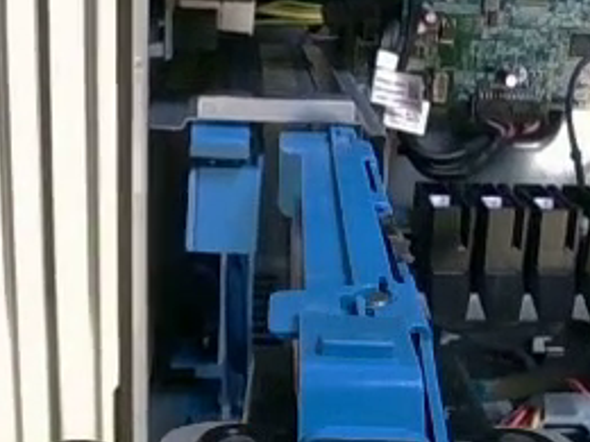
The camera is separated from the disk at pixel (x=359, y=372) by 0.122 meters.
Relative to the blue plastic bay rails at pixel (x=223, y=202), the spot at (x=100, y=368) is further back by 0.195 meters.
The picture puts the spot at (x=479, y=354) at a depth of 0.342 meters.
In this image, the depth of the spot at (x=584, y=236) is roughly 0.345 meters.
Behind the spot at (x=214, y=19), at a greater camera distance, sits the spot at (x=110, y=139), by 0.147 meters.
Along the camera's viewing axis, the spot at (x=489, y=69) is 0.394 meters out.
The distance between the lens and the spot at (x=588, y=46) is 0.392 meters.
Going straight from the disk at pixel (x=359, y=372) to the blue plastic bay rails at pixel (x=223, y=202) covers 0.145 meters.
